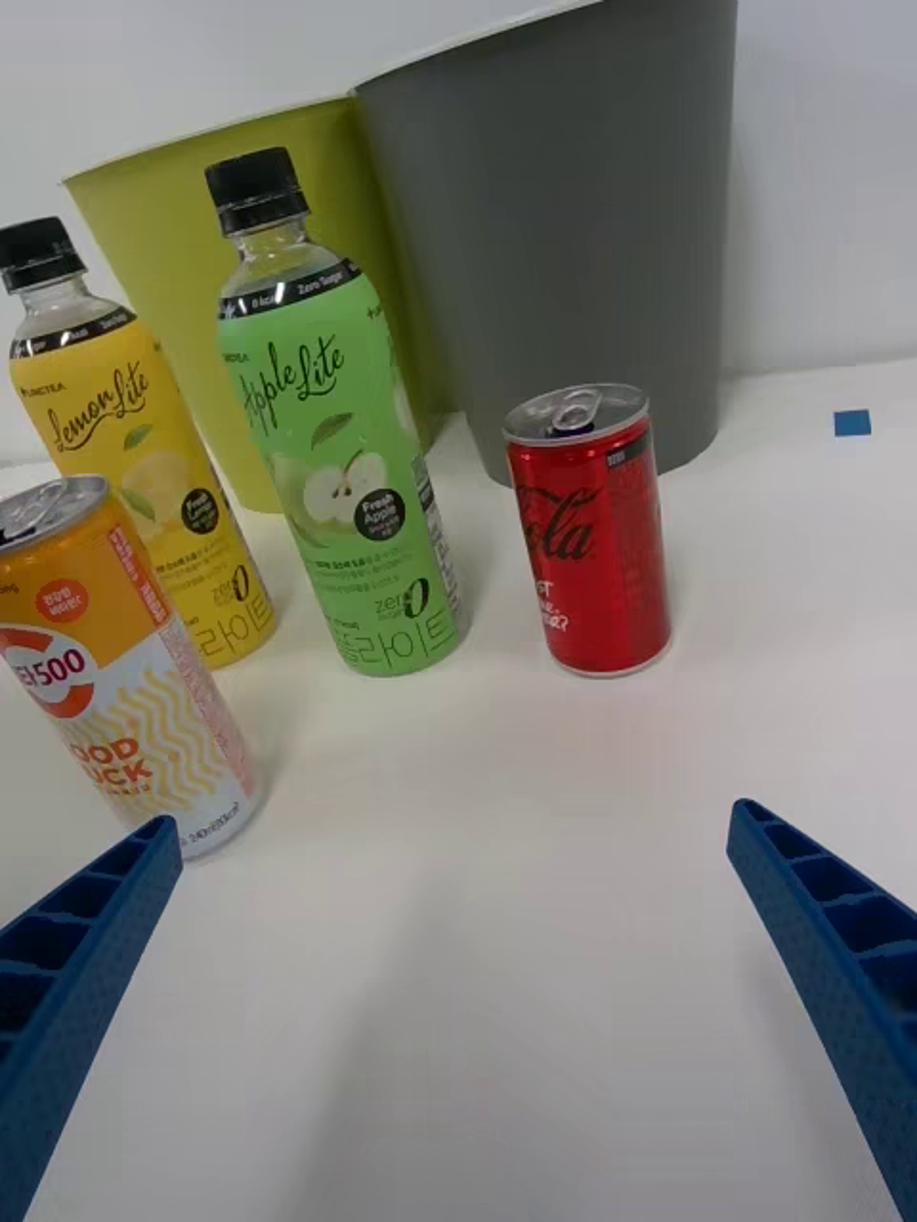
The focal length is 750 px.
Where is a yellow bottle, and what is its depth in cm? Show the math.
Location: (90, 384)
Edge pixels: (62, 473), (187, 410)
Span in pixels = sqrt((187 - 62)^2 + (473 - 410)^2) = 140 px
Real span: about 5.9 cm
Distance from the camera = focal length * real span / span in pixels = 750 * 5.9 / 140 = 31.6 cm
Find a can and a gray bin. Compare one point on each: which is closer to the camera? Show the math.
Can: at (583, 482), depth: about 25.3 cm
Gray bin: at (581, 193), depth: about 35.0 cm
Comparison: 25.3 < 35.0
Closer: can
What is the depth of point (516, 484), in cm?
27.2
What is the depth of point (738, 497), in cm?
39.9
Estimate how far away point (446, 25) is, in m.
0.47
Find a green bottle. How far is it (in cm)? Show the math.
Location: (310, 354)
Edge pixels: (243, 156), (414, 669)
Span in pixels = sqrt((414 - 243)^2 + (669 - 156)^2) = 541 px
Real span: about 20.3 cm
Distance from the camera = focal length * real span / span in pixels = 750 * 20.3 / 541 = 28.1 cm
